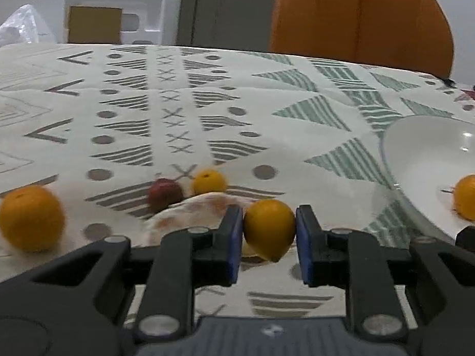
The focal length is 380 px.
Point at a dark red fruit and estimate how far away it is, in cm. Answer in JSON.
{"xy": [165, 193], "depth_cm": 23.7}
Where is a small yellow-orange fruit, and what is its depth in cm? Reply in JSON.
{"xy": [209, 181], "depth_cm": 25.6}
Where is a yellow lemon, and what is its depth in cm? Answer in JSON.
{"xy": [269, 226], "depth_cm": 13.4}
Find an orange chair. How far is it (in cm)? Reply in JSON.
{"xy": [359, 18], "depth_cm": 84.2}
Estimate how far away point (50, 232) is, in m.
0.188
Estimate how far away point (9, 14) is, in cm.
143.0
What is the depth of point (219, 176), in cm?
26.2
